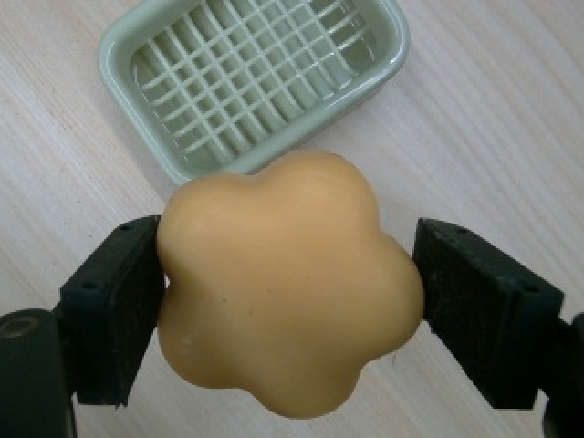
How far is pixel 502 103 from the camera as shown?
0.211 m

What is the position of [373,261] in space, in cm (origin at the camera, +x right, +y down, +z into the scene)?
(1.5, 0.8, 7.8)

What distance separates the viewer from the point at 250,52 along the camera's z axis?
18.5 cm

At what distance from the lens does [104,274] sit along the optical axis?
0.218ft

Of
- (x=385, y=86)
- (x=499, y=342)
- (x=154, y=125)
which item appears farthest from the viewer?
(x=385, y=86)

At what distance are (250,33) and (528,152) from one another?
0.498ft

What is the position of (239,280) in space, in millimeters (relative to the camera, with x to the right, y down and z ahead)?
(-10, 12, 74)

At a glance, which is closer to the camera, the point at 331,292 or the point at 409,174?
the point at 331,292

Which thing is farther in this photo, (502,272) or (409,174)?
(409,174)

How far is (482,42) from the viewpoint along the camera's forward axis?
0.683 feet

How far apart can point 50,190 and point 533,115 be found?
0.249 m

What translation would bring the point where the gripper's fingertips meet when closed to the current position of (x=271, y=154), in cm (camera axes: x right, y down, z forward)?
(-0.7, -3.4, 5.8)

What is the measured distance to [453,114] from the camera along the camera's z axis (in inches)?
8.23

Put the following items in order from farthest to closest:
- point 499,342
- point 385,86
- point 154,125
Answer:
point 385,86 > point 154,125 > point 499,342

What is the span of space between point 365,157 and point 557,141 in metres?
0.098

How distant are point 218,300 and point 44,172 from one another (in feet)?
0.544

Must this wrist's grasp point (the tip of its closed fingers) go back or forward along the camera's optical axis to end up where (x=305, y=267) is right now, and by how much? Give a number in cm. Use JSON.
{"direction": "back", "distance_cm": 3.8}

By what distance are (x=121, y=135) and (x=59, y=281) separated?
0.269 ft

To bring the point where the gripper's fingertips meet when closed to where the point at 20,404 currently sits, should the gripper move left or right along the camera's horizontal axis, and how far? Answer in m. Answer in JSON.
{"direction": "left", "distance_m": 0.032}

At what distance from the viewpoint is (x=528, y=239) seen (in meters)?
0.217

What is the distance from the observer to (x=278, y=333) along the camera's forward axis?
77 millimetres

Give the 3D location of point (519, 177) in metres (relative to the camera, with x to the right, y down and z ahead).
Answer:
(0.116, -0.021, 0.215)

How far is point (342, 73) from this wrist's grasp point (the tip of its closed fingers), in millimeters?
109

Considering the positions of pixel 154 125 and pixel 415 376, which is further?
pixel 415 376

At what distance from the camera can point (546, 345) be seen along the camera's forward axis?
0.232 ft

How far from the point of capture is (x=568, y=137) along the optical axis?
21.6 centimetres
